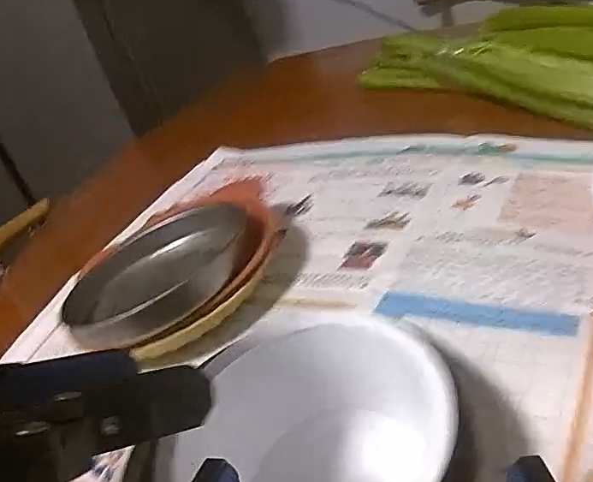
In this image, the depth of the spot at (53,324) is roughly 40 cm.
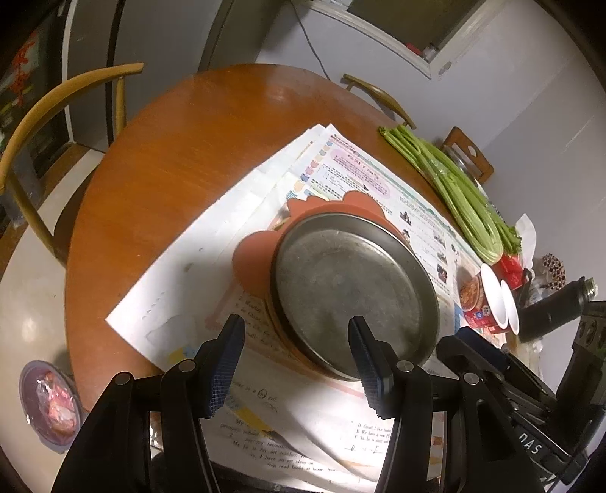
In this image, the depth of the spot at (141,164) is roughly 17 cm.
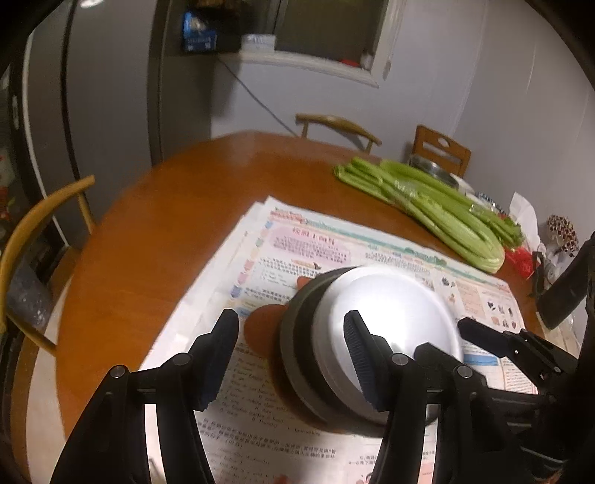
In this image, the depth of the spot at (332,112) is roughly 112 cm.
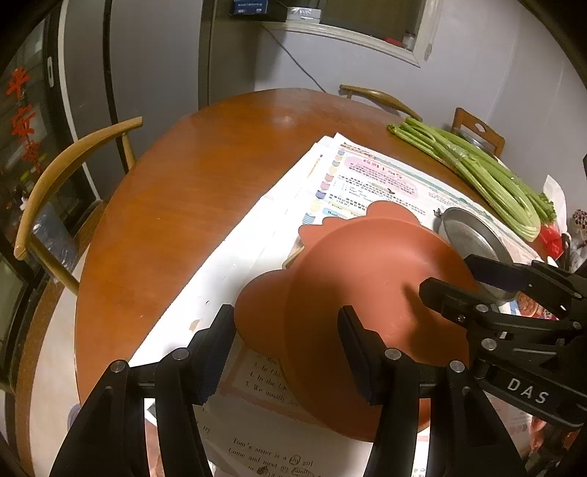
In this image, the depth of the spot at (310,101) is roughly 46 cm.
